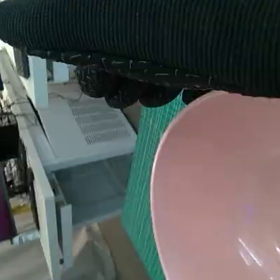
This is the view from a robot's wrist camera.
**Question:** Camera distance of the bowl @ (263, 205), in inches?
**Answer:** Roughly 7.1 inches.

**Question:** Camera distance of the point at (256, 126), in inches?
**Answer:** Roughly 6.1 inches.

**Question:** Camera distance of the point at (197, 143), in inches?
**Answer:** Roughly 6.6 inches.

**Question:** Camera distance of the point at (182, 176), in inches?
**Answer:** Roughly 7.2 inches.

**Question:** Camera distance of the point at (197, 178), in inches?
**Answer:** Roughly 7.2 inches.

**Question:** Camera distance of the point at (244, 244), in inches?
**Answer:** Roughly 7.5 inches.

